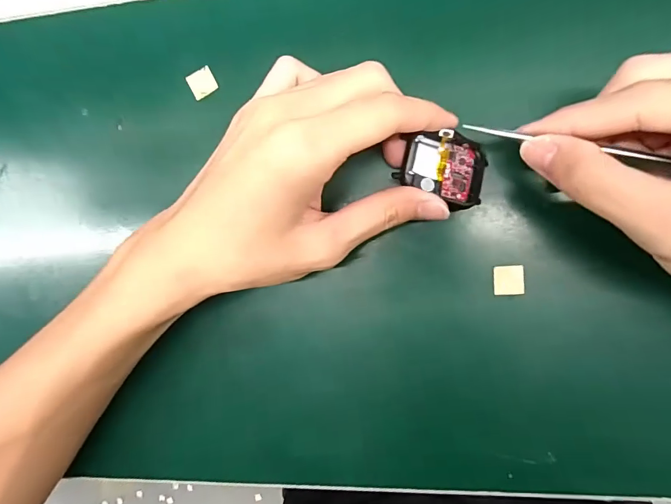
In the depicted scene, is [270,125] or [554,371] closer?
[270,125]

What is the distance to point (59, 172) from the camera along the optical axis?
2.863 ft

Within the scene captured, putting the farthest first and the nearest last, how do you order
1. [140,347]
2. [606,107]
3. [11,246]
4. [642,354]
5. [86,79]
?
[86,79] > [11,246] > [642,354] > [140,347] > [606,107]

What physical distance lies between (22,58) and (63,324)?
83.1cm

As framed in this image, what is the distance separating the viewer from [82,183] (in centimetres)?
92.4

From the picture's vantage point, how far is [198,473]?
242 millimetres

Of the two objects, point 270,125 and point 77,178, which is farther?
point 77,178

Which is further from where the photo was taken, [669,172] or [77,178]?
[77,178]

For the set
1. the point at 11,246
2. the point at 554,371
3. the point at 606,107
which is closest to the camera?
the point at 606,107

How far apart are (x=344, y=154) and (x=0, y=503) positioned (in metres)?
0.262

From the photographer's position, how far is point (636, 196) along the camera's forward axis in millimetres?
157

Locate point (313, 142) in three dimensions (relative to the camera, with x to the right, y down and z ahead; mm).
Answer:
(-9, -45, 167)

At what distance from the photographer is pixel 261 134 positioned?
6.80 inches

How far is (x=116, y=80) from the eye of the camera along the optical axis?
0.925 metres

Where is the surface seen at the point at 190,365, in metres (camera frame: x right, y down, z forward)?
(-0.086, 0.067, 0.239)

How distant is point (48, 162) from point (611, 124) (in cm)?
99.9

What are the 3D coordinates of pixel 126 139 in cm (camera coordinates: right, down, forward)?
(-50.0, -26.9, 96.4)

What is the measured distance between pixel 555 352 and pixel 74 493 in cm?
133.4

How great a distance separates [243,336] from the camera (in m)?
0.251

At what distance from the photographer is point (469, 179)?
0.214 m

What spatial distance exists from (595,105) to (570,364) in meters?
0.170

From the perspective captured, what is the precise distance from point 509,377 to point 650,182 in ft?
0.540

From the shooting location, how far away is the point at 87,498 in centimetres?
110.2
